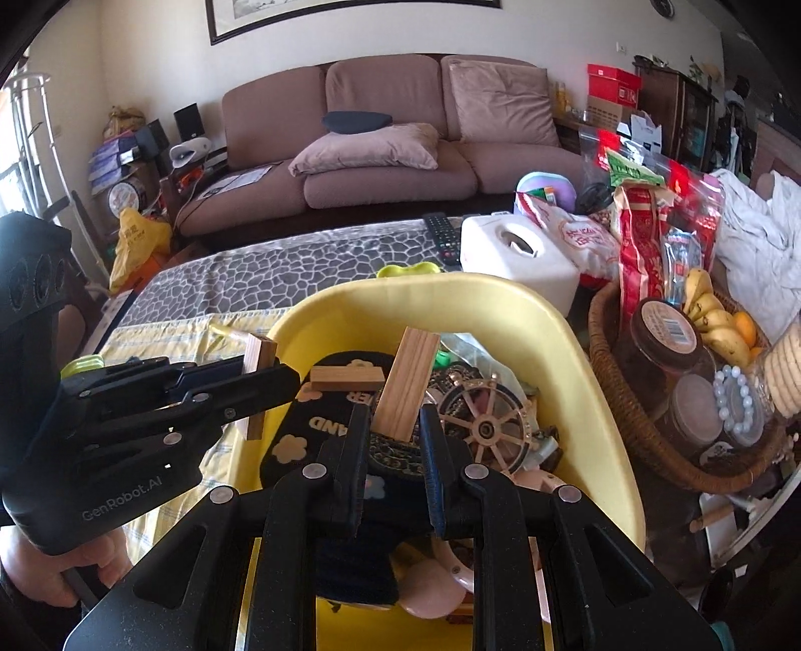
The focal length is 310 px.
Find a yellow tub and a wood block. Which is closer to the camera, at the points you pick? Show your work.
Yellow tub: at (363, 315), depth: about 24.9 cm
Wood block: at (404, 389), depth: about 12.6 cm
Compare the depths: 12.6 < 24.9
Closer to the camera: wood block
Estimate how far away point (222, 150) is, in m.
1.30
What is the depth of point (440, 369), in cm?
19.7
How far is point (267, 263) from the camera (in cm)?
57.9
